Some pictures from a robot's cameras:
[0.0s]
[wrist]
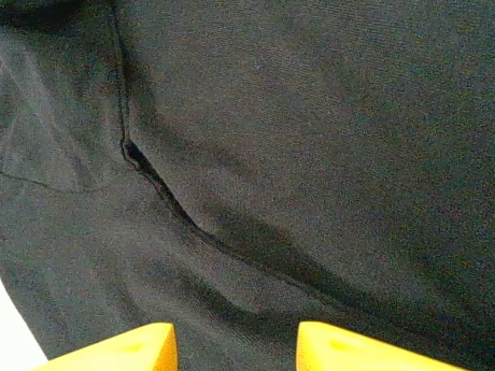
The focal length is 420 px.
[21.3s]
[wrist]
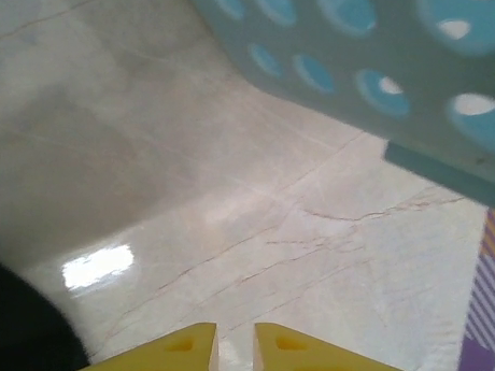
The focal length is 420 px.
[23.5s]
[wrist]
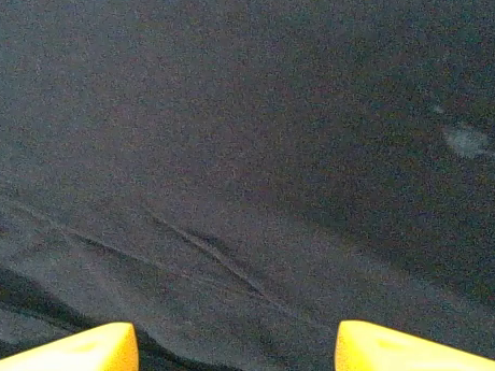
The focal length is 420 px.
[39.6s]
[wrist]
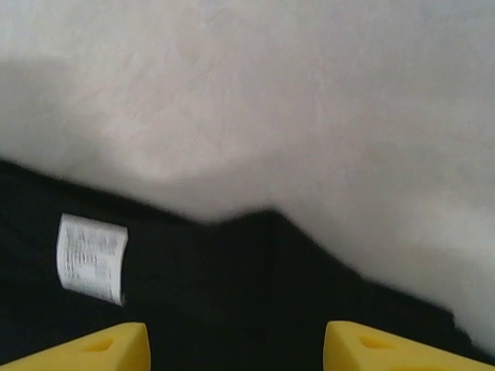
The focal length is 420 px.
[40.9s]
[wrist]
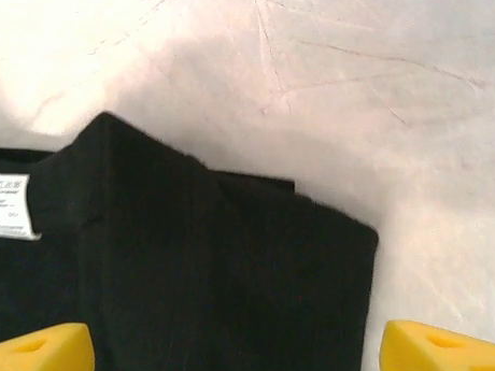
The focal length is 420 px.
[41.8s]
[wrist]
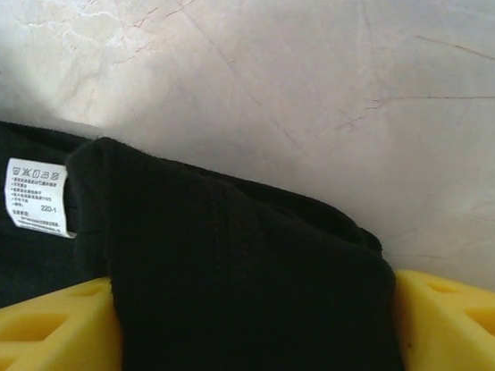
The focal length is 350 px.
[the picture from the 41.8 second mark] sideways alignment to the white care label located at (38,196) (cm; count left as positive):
7.9
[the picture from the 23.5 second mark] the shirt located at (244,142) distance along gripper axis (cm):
5.4
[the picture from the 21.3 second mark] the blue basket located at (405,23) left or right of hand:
right
